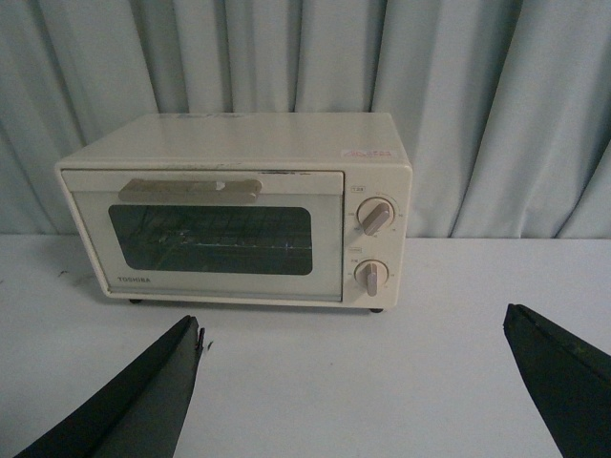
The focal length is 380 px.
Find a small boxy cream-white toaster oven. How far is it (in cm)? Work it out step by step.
Pixel: (274, 209)
Edges: (72, 211), (406, 211)
Span in pixels = 406 - 72 = 334 px
True span ≈ 34.9 cm
Depth = focal length * true span / span in pixels = 380 * 34.9 / 334 = 39.7 cm
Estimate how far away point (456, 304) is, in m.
0.486
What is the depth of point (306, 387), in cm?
38.3
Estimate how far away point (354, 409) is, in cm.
36.2
